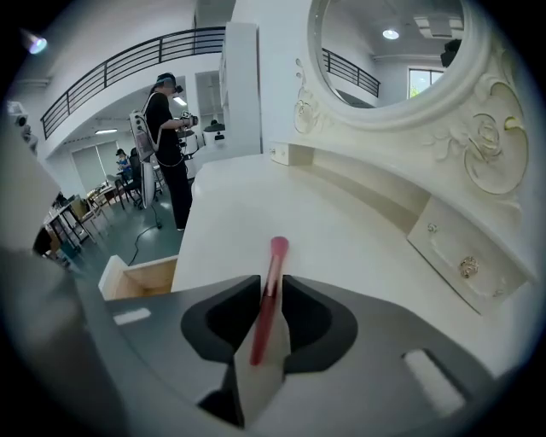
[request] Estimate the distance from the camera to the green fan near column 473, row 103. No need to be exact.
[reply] not in frame
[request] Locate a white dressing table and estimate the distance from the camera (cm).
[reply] column 350, row 243, 15 cm
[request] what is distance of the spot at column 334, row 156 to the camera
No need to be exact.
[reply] 35 cm
